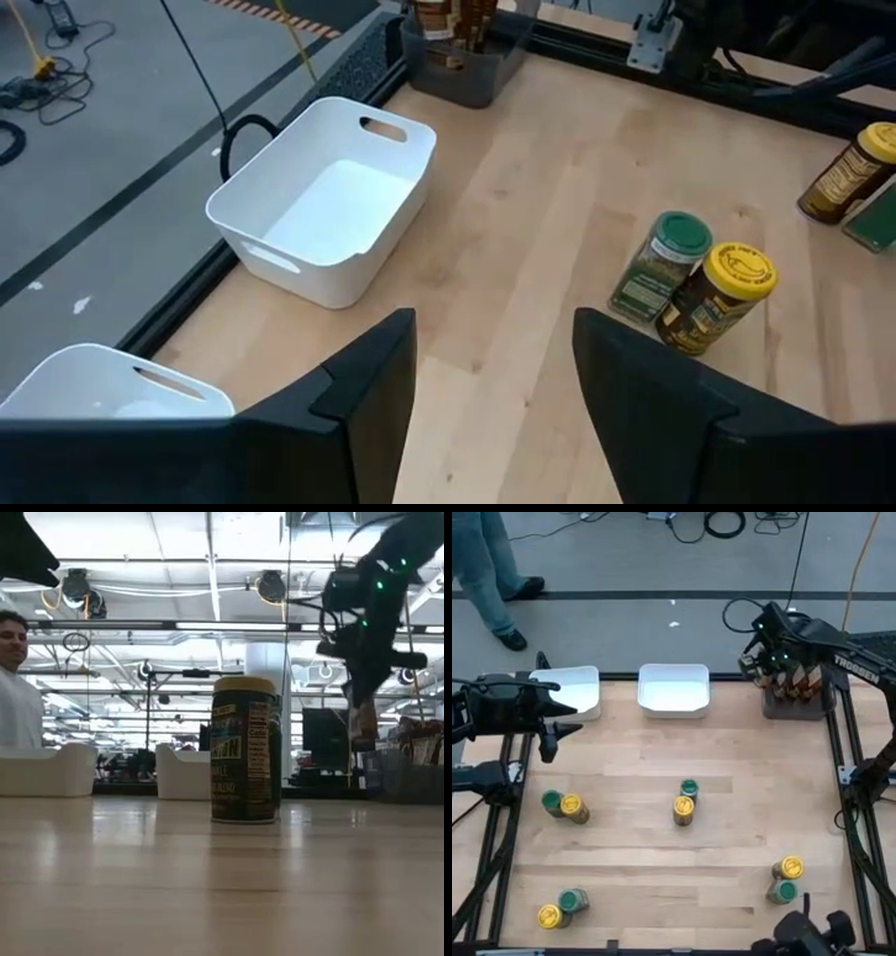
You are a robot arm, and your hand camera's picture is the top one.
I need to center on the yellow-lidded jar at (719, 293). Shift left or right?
right
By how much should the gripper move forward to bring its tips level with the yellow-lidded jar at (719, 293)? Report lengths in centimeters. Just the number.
21.4
